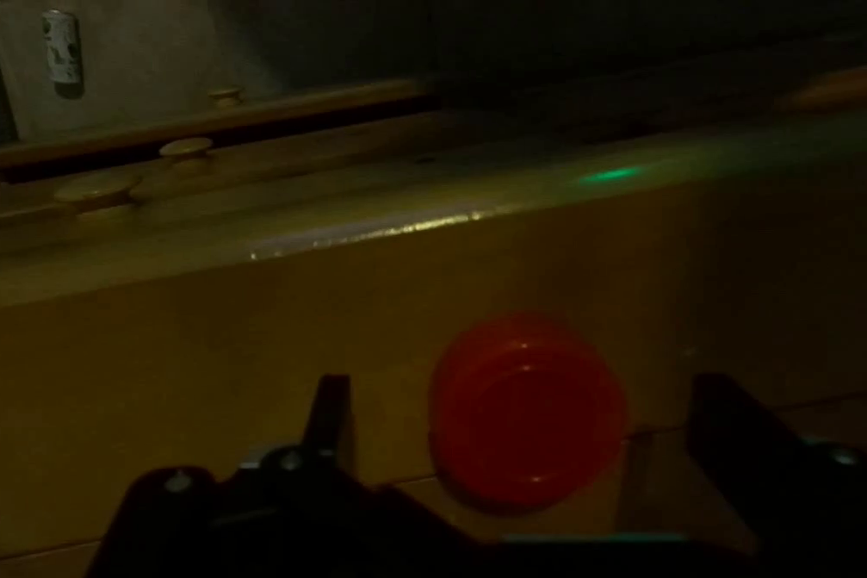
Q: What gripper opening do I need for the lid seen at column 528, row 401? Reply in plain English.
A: The lid seen at column 528, row 401 is roughly 5.7 centimetres across.
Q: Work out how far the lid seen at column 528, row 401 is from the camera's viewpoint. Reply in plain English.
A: Relative to the camera, the lid seen at column 528, row 401 sits at a depth of 17.6 centimetres.
